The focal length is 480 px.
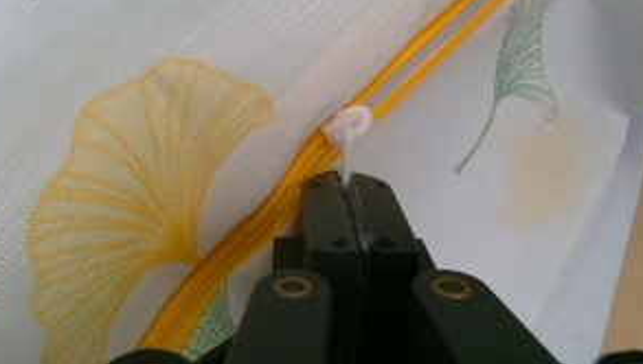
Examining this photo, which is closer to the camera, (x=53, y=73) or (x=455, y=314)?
(x=455, y=314)

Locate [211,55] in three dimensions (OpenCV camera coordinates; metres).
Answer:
(-0.029, -0.033, 0.126)

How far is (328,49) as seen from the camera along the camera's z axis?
0.444ft

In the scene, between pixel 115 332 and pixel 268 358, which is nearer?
pixel 268 358

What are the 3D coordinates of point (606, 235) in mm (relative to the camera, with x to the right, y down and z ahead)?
(108, 21, 186)

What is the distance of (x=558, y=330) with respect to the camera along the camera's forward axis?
0.531 ft

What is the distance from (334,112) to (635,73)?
143 mm

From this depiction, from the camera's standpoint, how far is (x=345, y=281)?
0.081 metres

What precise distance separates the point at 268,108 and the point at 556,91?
126 mm

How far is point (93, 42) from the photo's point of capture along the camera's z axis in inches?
4.53

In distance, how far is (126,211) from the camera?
107mm

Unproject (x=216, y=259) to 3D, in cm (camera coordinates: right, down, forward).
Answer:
(-2.3, 1.7, 10.1)

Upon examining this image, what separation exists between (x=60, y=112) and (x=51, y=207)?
0.074 ft

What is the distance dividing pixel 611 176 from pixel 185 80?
0.561 ft

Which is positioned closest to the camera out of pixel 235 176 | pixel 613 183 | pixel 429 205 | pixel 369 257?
pixel 369 257

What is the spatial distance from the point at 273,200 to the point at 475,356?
6.5cm

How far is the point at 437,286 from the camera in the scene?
0.241 feet

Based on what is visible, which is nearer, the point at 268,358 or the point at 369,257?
the point at 268,358

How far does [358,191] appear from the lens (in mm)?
102

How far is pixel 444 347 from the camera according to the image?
6.0cm

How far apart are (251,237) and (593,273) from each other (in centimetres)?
13.6

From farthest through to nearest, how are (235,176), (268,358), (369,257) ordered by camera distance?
1. (235,176)
2. (369,257)
3. (268,358)

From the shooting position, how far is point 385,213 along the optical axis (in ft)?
0.307
